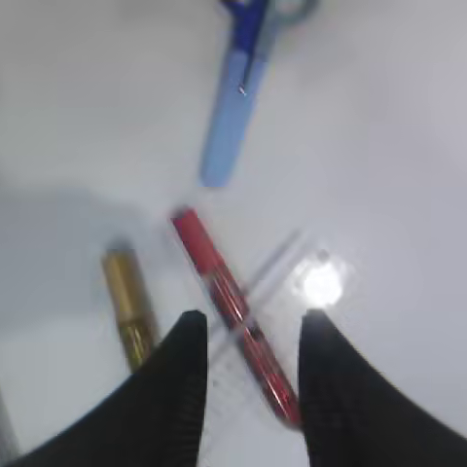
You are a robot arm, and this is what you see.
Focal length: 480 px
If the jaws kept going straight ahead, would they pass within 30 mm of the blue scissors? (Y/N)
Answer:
N
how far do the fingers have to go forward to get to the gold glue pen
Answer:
94 mm
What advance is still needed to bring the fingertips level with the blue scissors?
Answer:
153 mm
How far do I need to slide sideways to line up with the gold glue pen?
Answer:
left by 58 mm
